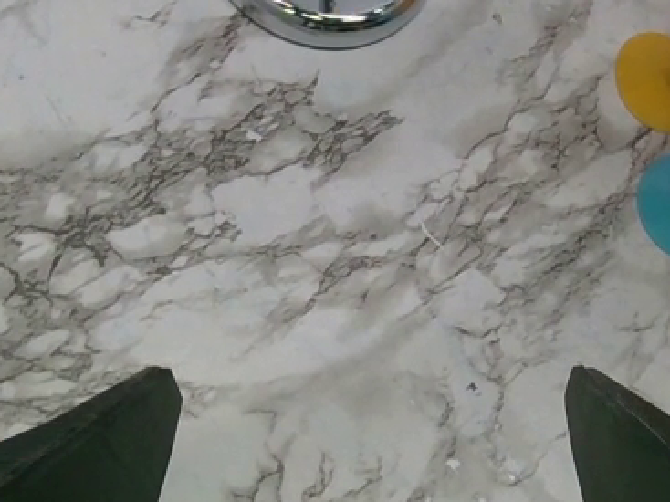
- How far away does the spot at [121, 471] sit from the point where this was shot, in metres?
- Around 0.121 metres.
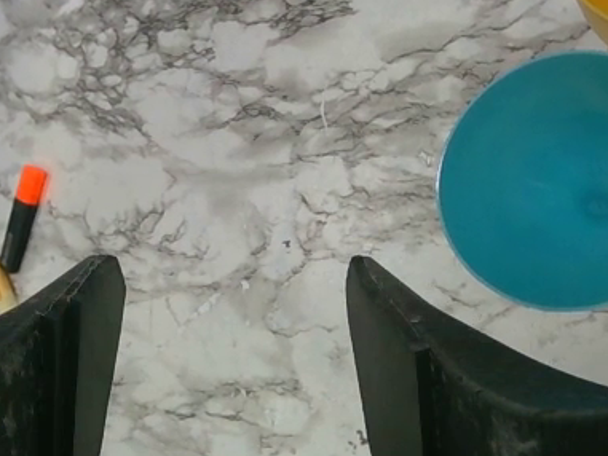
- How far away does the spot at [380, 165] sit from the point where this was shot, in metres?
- Around 0.417 metres.
